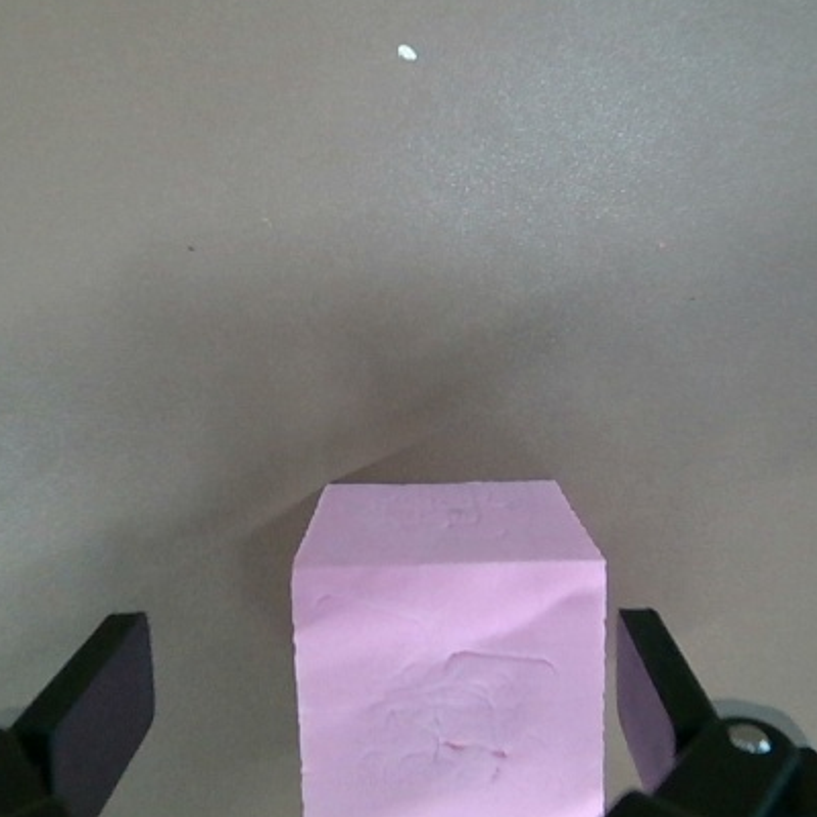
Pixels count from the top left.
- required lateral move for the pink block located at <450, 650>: right
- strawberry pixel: not in view
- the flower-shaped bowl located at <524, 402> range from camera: no flower-shaped bowl in view
